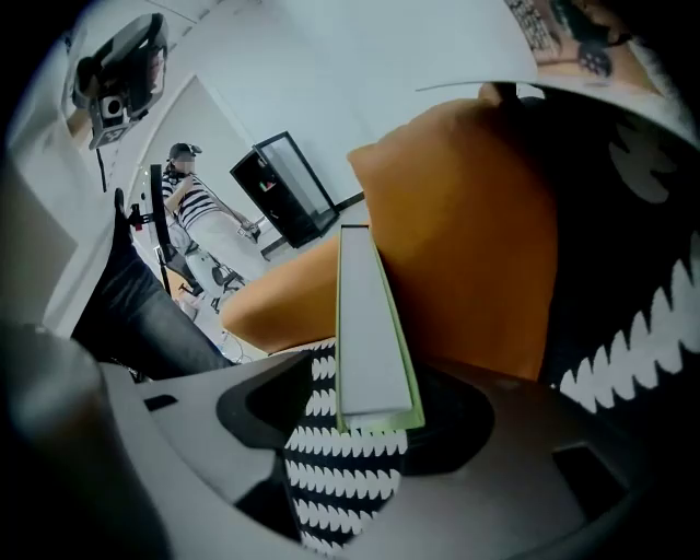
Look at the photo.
Depth reading at the spot at pixel (x=318, y=151) in cm? Tell me briefly.
=> 151.5 cm or so.
The spot at pixel (x=392, y=160) — depth in cm? Tell me briefly.
=> It's about 11.1 cm away.
the depth at the spot at pixel (x=328, y=167) in cm? Tell me briefly.
=> That's 164.0 cm.
Compared with the spot at pixel (x=431, y=185), is the spot at pixel (x=372, y=247) closer to the camera? Reply YES or NO.
=> NO
Estimate the camera's range to the spot at pixel (x=403, y=171). (in cm) Tell me briefly.
=> Around 10.3 cm.
Q: distance between the spot at pixel (x=447, y=142) and the spot at pixel (x=372, y=247) in cm? Tell me briefly.
=> My estimate is 9.3 cm.
